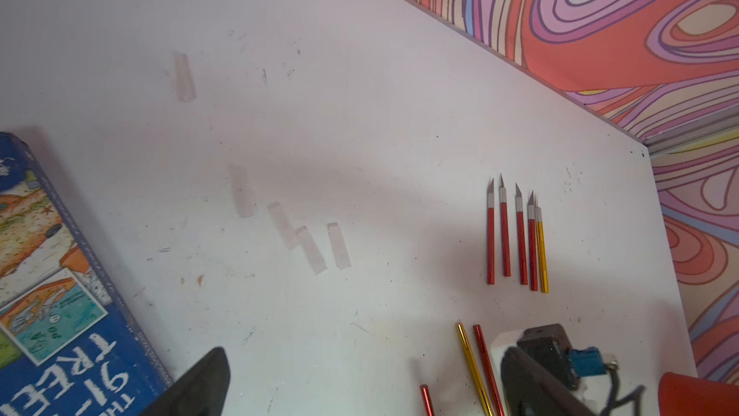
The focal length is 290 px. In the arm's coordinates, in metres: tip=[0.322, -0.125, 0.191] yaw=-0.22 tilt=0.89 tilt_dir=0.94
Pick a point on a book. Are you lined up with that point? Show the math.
Book: at (60, 371)
Where the gripper would land if lowered vertically: (273, 330)
Error right in the image ≈ -0.126 m
Error up in the image ≈ -0.016 m
Image right, in the arm's axes = (cos(yaw), sin(yaw)) = (cos(-0.22), sin(-0.22)) = (0.976, -0.218)
Image up, in the arm's axes = (-sin(yaw), cos(yaw)) = (0.218, 0.976)
Move = error right · image right + error up · image up = -0.126 · (0.976, -0.218) + (-0.016) · (0.218, 0.976) = (-0.126, 0.012) m
New position = tip + move = (0.322, -0.125) + (-0.126, 0.012) = (0.196, -0.113) m
Length of the move = √((-0.126)² + 0.012²) = 0.127 m
Lined up (within 0.02 m)? 0.127 ≥ 0.02, so no
